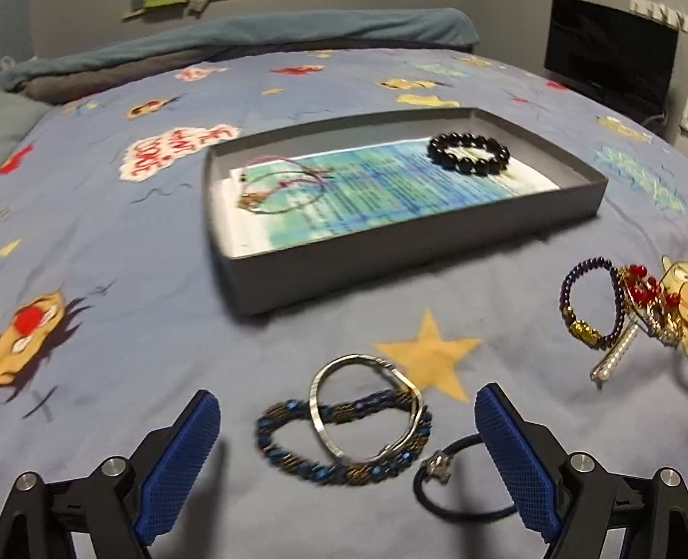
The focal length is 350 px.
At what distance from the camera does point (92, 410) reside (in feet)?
0.402

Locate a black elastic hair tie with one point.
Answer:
(462,492)

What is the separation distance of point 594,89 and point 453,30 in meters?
0.749

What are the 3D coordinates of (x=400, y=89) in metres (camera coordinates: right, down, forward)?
(0.095, -0.328, 0.539)

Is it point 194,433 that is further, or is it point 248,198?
point 248,198

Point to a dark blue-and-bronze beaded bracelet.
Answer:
[300, 464]

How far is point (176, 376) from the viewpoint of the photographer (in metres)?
0.144

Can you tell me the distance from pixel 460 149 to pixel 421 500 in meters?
0.325

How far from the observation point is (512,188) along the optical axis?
27.3 centimetres

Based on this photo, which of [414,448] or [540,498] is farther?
[414,448]

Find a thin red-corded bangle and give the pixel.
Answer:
(279,187)

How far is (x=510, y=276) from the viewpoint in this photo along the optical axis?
19.3cm

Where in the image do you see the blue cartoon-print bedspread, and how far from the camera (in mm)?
(90, 406), 124 mm

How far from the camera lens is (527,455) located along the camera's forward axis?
7.1 centimetres

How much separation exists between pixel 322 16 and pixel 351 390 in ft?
4.218

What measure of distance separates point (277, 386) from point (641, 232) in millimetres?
312

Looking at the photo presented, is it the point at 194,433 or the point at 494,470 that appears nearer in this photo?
the point at 194,433

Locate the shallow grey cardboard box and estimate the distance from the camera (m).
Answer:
(548, 217), 0.215 m

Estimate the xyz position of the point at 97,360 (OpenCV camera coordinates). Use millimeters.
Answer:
(-126, 39, 145)

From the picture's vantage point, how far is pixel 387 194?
0.861ft

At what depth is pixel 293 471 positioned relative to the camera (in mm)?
121

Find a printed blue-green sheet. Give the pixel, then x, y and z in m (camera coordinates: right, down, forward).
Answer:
[377, 187], at (0.026, -0.072, 0.271)

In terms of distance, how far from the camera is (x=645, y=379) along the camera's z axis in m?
0.145
